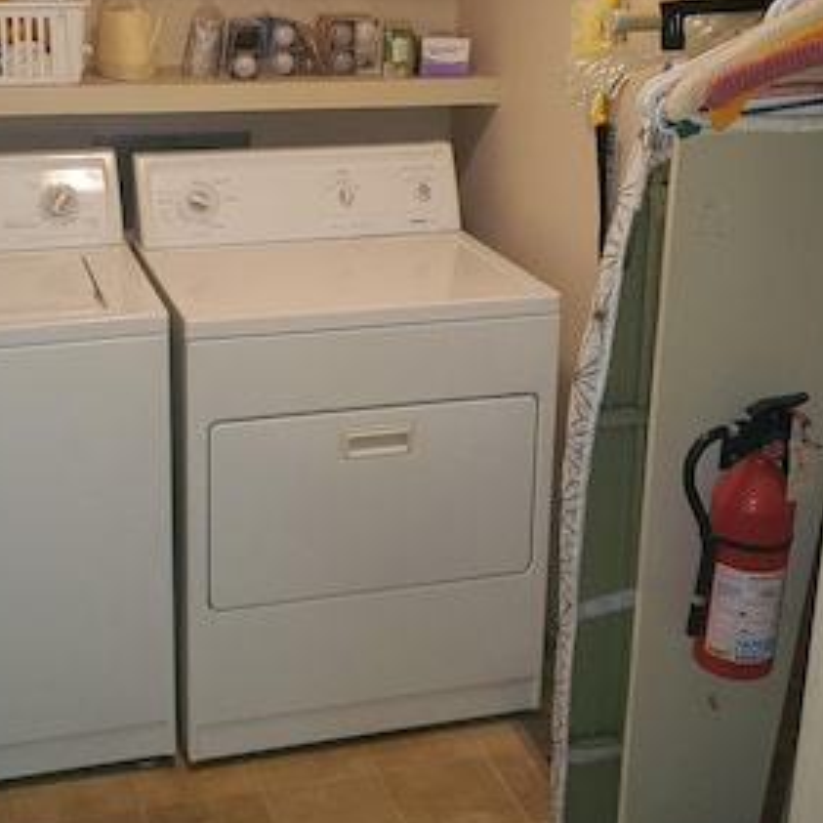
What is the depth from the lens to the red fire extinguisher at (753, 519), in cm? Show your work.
Opposite edges: (760, 399), (720, 678)
Actual span parallel to the image plane ≈ 37.2 cm
Span in pixels = √((760 - 720)² + (678 - 399)²) = 282 px
Focal length ≈ 1470 px
Depth = focal length · actual span / span in pixels = 1470 · 37.2 / 282 = 193.9 cm
